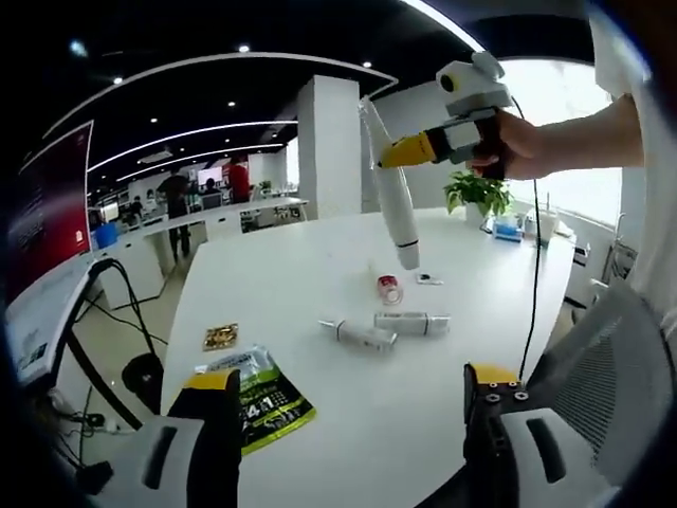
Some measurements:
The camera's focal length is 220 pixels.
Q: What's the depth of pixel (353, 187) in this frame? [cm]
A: 297.6 centimetres.
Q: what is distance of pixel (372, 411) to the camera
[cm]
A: 20.8 centimetres.
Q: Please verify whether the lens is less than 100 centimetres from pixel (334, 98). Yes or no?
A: No.
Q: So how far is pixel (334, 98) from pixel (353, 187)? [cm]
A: 130.8 centimetres.
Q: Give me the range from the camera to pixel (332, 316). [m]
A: 0.382 metres.
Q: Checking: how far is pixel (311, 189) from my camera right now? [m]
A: 2.827 metres.
